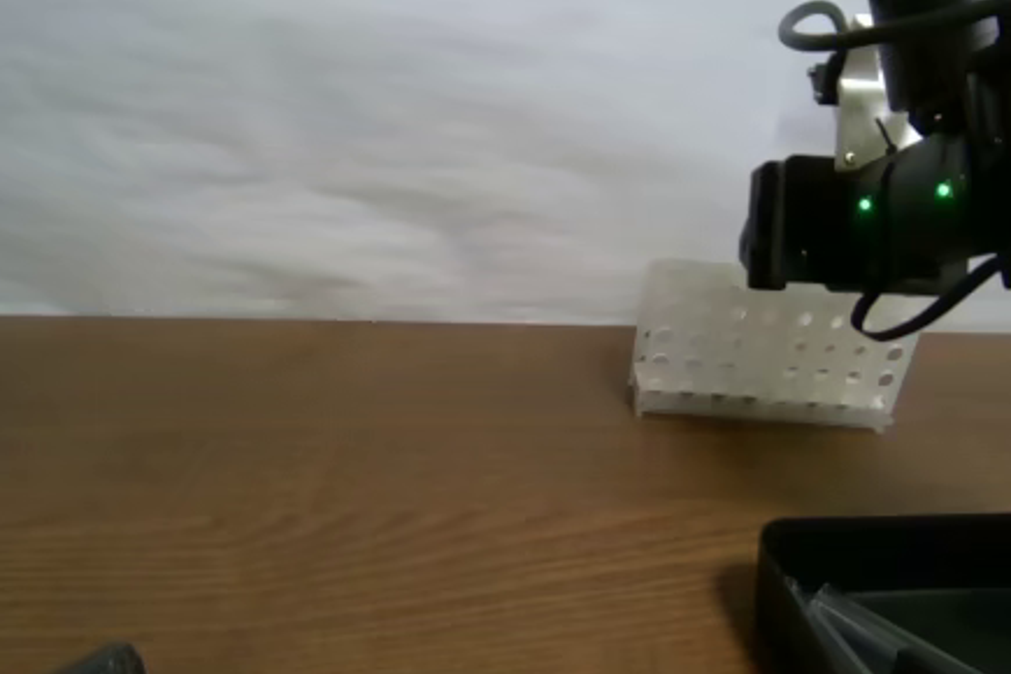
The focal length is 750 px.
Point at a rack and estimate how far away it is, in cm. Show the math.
Position in the image: (758, 366)
Opposite edges: (636, 334), (912, 356)
Size in the image = √((912 - 636)² + (356 - 334)²) = 277 px
Physical size ≈ 18.6 cm
Depth = focal length × physical size / size in the image = 750 × 18.6 / 277 = 50.4 cm
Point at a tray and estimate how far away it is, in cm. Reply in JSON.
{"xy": [830, 565], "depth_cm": 37.1}
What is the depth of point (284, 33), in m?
0.522
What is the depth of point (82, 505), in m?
0.402
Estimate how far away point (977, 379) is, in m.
0.618
